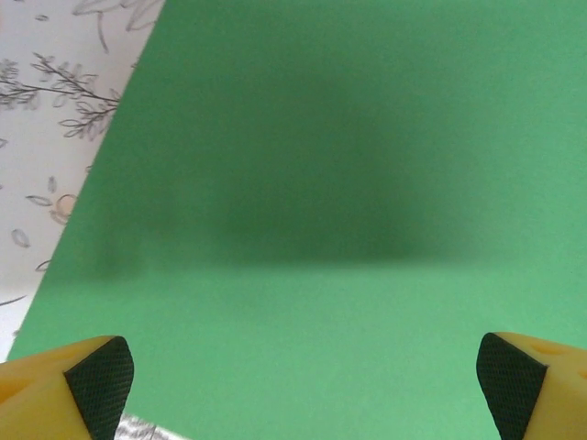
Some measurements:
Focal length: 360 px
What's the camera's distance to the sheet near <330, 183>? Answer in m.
about 0.120 m
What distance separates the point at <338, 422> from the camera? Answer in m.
about 0.126 m
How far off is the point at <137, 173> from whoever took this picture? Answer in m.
about 0.118 m
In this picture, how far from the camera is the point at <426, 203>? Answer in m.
about 0.122 m
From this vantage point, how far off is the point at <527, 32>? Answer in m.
about 0.118 m
